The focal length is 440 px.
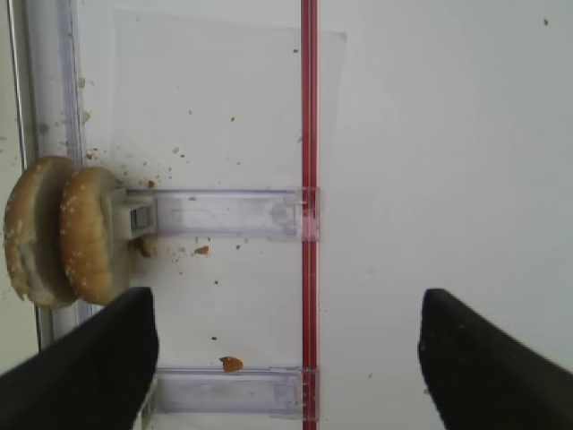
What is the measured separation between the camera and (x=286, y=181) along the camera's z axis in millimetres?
305

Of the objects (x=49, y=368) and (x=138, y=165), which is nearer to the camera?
(x=49, y=368)

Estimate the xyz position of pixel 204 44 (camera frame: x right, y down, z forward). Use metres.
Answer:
(-0.057, -0.106, 0.295)

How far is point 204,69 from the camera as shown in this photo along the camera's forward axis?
29.7cm

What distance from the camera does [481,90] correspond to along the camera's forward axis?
292 mm

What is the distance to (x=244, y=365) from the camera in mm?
323

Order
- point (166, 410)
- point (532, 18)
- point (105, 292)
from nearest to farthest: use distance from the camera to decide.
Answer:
1. point (105, 292)
2. point (532, 18)
3. point (166, 410)

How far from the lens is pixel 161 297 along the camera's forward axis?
0.32m

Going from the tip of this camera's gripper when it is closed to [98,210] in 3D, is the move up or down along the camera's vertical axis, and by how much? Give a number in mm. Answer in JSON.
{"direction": "up", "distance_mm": 28}

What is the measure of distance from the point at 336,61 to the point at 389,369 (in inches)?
8.73

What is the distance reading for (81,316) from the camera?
1.059 ft

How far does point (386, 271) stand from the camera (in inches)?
12.25

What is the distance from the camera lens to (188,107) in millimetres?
301

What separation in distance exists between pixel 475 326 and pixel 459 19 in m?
0.25

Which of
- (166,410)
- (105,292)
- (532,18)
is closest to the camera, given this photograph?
(105,292)

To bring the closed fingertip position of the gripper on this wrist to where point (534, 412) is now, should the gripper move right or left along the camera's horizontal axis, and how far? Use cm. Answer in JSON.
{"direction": "right", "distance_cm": 3.8}

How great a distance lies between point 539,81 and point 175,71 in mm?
242

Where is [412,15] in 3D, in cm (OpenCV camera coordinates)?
(8.1, -12.1, 28.8)

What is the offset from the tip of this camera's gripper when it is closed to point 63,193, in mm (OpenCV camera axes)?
(-126, -38, 128)

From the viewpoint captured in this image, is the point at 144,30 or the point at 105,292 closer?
the point at 105,292

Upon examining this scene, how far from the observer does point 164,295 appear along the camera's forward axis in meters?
0.32

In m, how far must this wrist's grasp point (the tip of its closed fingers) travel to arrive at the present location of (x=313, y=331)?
0.21

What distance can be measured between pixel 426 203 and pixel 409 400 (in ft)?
0.48

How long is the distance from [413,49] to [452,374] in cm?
24.1

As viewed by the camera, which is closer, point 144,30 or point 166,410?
point 144,30

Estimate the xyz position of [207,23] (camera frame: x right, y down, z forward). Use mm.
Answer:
(-54, -119, 293)

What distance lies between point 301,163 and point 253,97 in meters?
0.06
